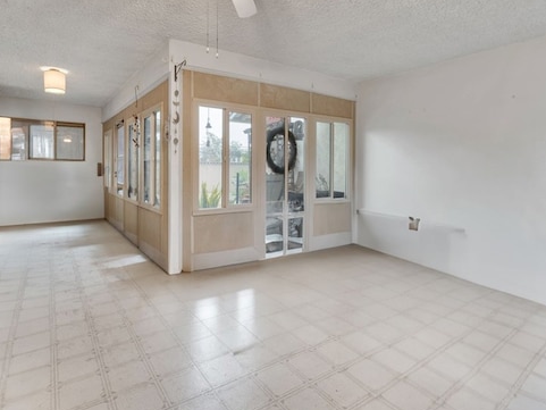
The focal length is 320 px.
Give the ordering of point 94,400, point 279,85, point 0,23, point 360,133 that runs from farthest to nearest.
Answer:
point 360,133 > point 279,85 > point 0,23 > point 94,400

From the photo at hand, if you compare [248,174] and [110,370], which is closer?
[110,370]

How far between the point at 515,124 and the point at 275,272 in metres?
3.18

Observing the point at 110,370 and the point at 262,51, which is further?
the point at 262,51

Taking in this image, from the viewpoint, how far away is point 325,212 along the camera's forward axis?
5.31 metres

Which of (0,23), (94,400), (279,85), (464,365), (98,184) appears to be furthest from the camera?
(98,184)

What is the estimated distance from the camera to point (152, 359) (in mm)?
2160

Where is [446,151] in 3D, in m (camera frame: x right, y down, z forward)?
(2.24, -0.70, 4.25)

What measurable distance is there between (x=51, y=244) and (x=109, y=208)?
2.22 meters

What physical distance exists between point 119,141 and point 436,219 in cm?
585

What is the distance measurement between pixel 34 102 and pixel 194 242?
5.62 metres

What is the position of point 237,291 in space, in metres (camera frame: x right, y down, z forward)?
(-0.38, 0.92, 3.43)

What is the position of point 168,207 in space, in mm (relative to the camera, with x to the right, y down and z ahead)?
(-1284, 25, 3826)

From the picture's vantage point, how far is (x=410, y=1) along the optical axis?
2.78 meters

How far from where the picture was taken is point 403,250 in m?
4.84

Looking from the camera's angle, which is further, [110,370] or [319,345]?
[319,345]

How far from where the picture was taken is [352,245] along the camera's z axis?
5.55 meters

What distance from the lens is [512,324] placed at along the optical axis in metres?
2.94

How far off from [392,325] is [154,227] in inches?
125

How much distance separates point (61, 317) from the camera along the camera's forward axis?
269 cm

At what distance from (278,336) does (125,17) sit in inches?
128

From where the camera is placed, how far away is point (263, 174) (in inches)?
178

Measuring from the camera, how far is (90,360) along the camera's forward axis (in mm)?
2113
